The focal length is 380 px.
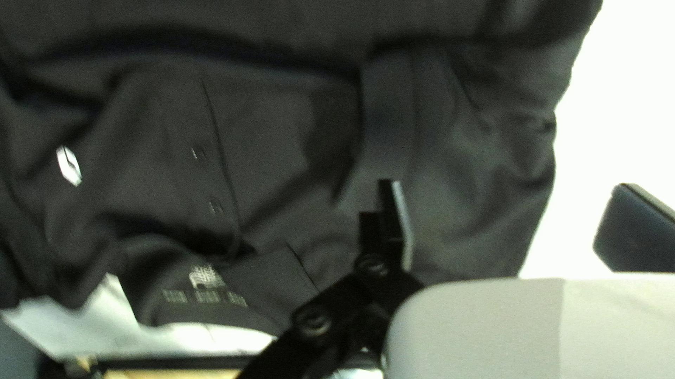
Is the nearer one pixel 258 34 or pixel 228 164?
pixel 258 34

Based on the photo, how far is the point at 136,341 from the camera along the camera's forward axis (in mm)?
452

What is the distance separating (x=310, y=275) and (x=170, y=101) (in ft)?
0.531

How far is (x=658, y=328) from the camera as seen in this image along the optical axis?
0.219 feet

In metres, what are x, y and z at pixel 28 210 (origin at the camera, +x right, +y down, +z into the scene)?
(-0.249, 0.010, 0.303)

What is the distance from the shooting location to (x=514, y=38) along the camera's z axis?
0.621 feet

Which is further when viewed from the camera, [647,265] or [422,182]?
[422,182]

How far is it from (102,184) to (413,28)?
0.791 ft

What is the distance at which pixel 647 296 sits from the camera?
73 millimetres

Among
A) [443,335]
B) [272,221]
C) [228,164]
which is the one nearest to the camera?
[443,335]

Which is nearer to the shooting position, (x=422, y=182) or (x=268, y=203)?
(x=422, y=182)

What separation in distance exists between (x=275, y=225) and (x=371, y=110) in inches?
4.72

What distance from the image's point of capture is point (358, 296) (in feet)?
0.325

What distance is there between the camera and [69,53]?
0.724 ft

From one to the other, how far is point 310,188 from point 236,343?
0.835 ft

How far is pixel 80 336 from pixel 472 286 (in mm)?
535

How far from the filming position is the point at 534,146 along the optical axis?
0.224 meters

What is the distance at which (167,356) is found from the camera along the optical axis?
1.528 feet

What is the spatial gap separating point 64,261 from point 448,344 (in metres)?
0.380

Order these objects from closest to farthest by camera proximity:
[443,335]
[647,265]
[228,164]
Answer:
[443,335]
[647,265]
[228,164]

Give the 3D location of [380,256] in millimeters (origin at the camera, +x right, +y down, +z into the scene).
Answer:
(11, 16, 106)

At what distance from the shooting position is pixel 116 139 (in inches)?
9.67

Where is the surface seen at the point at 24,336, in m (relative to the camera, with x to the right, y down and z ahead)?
(-0.414, 0.181, 0.498)
